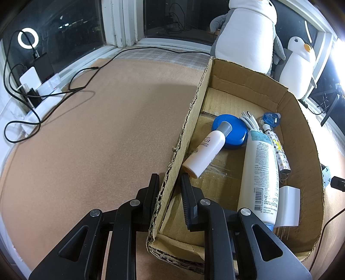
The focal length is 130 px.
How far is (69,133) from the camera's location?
0.165 meters

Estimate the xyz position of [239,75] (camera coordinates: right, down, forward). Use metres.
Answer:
(0.124, -0.121, 0.191)

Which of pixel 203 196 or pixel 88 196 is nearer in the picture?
pixel 203 196

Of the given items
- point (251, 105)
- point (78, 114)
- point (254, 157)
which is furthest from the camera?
point (251, 105)

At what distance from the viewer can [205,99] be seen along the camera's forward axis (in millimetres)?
202

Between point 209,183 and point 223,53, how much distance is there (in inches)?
12.34

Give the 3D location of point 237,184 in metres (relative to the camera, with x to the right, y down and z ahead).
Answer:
(0.075, 0.045, 0.130)

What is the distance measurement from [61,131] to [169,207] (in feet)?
0.673

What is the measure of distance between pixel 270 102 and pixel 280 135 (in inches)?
2.77

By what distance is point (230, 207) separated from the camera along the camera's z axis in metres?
0.116

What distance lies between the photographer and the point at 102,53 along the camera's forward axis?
13.47 inches

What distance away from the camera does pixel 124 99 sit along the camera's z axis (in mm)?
206

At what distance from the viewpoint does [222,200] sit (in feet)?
0.395

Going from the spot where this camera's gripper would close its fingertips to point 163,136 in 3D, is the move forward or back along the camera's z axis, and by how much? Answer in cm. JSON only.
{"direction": "forward", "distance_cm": 3.7}

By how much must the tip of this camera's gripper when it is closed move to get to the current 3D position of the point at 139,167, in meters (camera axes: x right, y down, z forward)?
(-0.034, -0.008, 0.013)

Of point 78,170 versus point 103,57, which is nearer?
point 78,170

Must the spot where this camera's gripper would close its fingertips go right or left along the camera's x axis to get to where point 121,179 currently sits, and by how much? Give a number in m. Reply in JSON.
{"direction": "left", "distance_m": 0.053}

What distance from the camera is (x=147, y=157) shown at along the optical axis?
0.151 metres

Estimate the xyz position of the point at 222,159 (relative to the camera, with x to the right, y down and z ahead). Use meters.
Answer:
(0.061, 0.019, 0.146)

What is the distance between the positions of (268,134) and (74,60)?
53.1 cm

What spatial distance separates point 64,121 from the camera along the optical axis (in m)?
0.179

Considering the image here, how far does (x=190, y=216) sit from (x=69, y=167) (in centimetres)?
16.0

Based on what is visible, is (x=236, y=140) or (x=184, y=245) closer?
(x=184, y=245)

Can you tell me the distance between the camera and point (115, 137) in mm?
164

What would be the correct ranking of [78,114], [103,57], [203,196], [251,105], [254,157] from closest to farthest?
[203,196] < [254,157] < [78,114] < [251,105] < [103,57]

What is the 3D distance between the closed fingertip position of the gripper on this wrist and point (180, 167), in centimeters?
1.9

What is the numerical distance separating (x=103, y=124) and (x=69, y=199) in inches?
4.52
